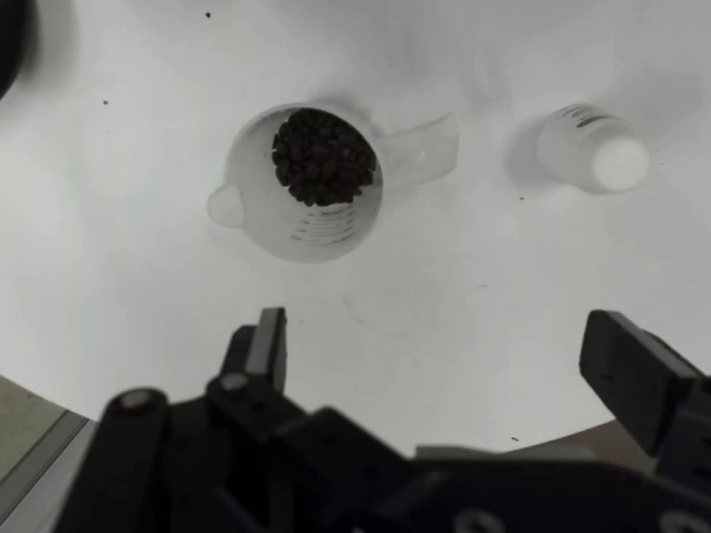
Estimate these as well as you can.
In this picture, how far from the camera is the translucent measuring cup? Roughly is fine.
Estimated at 337 millimeters.
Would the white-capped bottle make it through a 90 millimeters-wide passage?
yep
